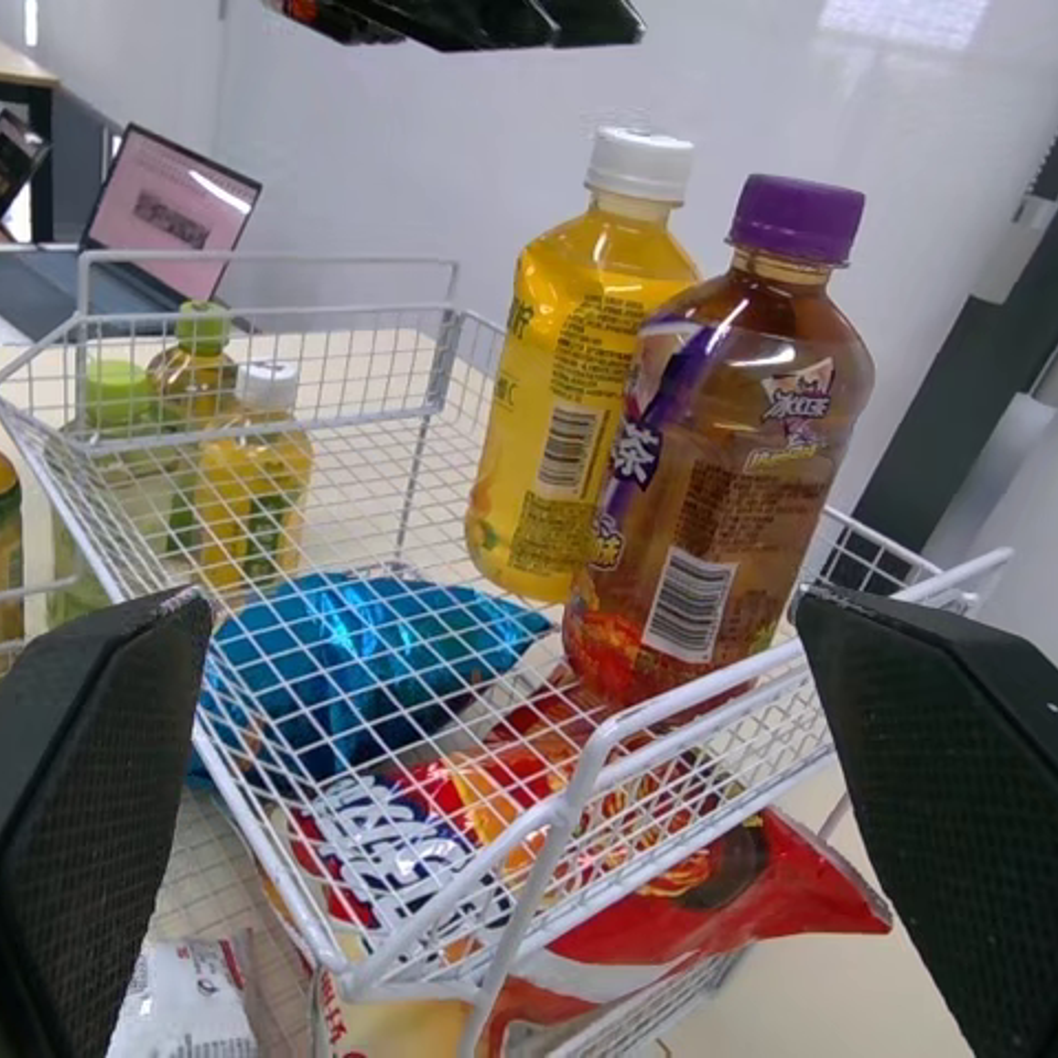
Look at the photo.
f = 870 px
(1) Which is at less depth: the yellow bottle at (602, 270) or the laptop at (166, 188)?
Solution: The yellow bottle
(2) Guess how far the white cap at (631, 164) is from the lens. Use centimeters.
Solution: 25.2 cm
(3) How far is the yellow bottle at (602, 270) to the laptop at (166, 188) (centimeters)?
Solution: 119.5 cm
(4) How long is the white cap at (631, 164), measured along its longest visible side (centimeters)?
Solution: 2.9 cm
